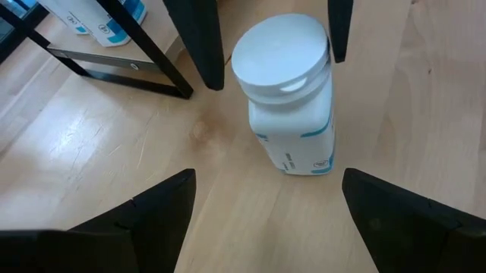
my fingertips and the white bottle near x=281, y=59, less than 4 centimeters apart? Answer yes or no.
No.
